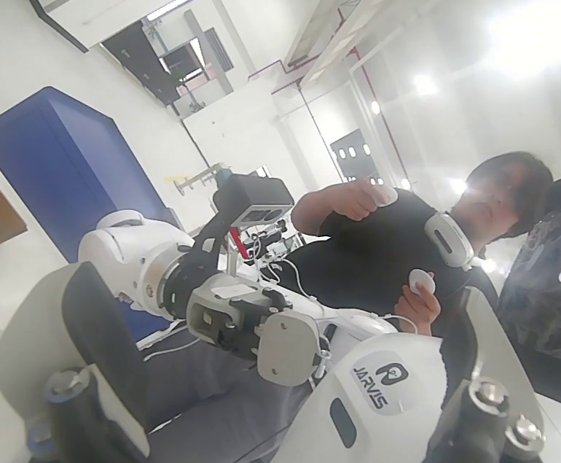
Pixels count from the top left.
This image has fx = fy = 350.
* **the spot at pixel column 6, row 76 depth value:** 267 cm
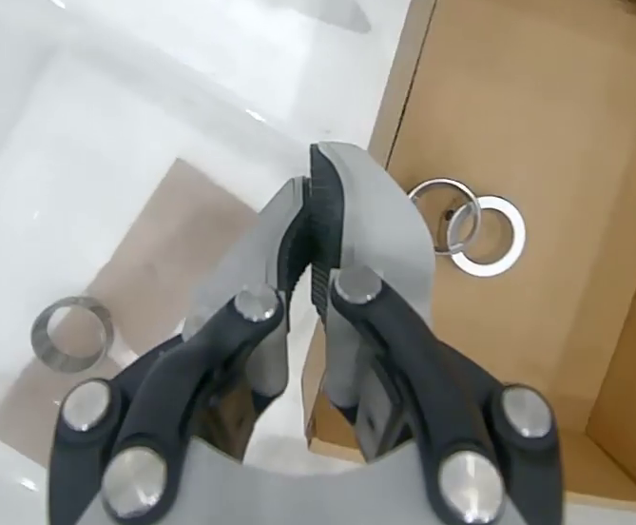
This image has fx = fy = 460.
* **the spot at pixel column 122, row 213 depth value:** 27 cm
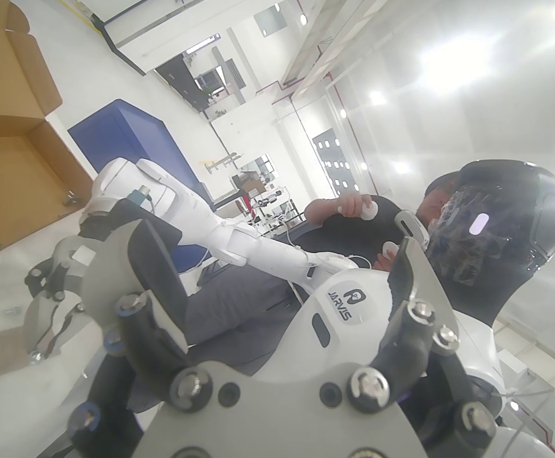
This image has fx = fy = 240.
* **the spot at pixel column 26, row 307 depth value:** 37 cm
